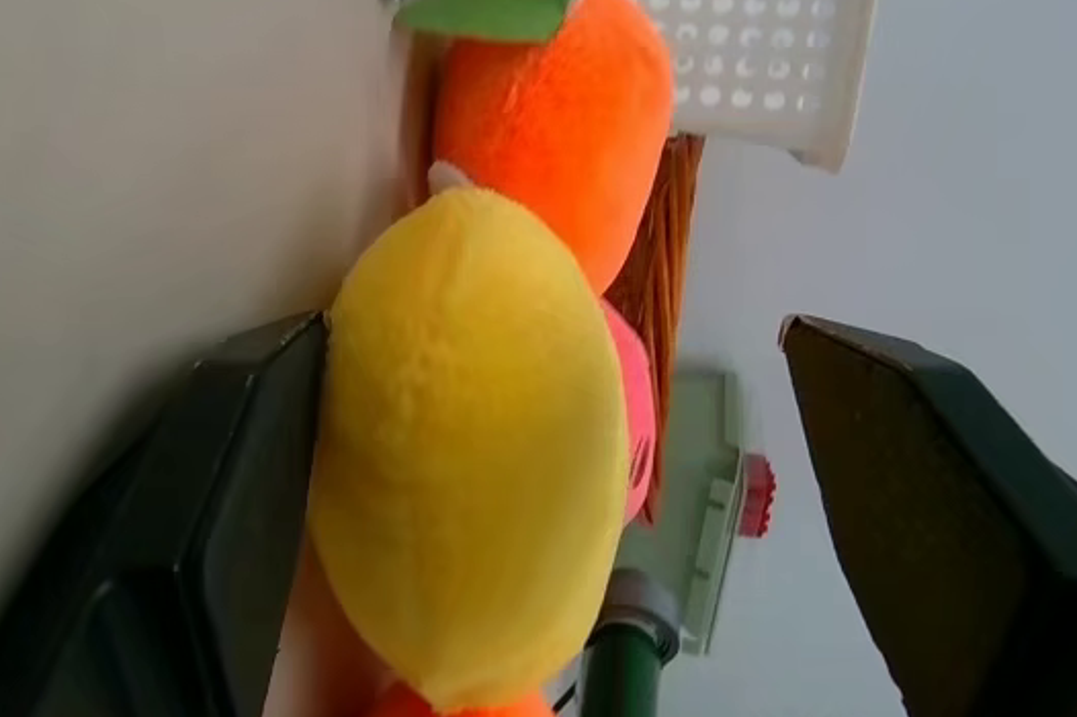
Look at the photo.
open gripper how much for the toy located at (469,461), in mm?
39 mm
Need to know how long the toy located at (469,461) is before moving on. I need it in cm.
6.9 cm
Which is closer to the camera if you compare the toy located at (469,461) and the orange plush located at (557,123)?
the toy
